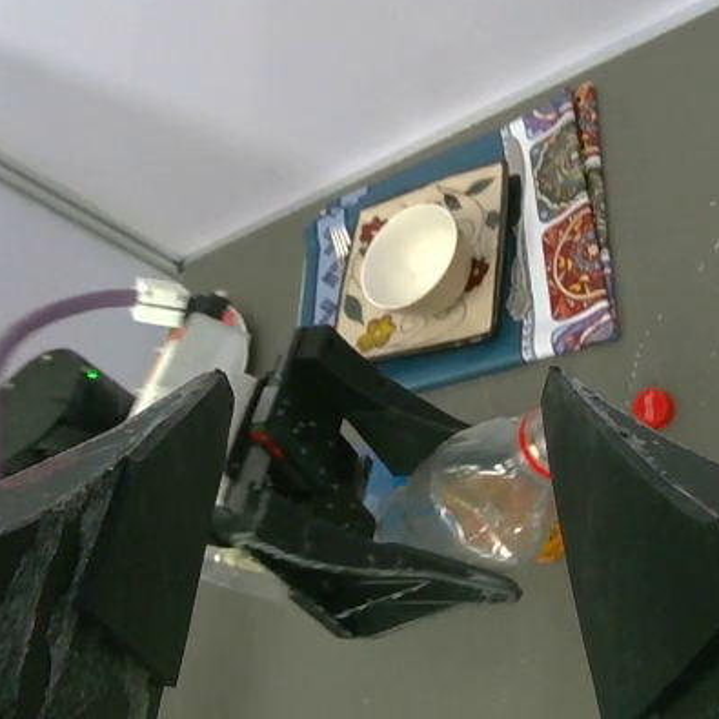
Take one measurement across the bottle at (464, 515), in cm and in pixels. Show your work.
Real size ≈ 5.1 cm
Endpoints: (453, 437), (471, 561)
Size in the image = √((471 - 453)² + (561 - 437)²) = 125 px
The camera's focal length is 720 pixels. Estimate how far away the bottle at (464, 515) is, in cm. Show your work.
Depth = focal length × real size / size in the image = 720 × 5.1 / 125 = 29.4 cm
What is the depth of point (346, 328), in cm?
79.5
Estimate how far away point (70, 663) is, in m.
0.076
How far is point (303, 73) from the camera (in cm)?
84.9
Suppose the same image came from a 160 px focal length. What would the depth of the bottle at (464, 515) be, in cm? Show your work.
Depth = focal length × real size / size in the image = 160 × 5.1 / 125 = 6.5 cm
